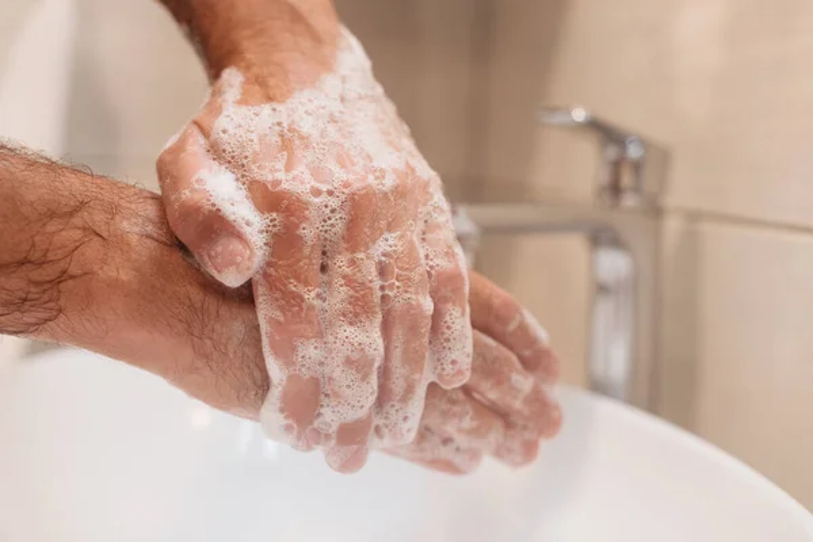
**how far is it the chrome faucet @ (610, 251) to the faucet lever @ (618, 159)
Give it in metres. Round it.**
approx. 0.05 metres

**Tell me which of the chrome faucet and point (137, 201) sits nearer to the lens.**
point (137, 201)

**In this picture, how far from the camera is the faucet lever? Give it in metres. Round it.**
approx. 0.62 metres

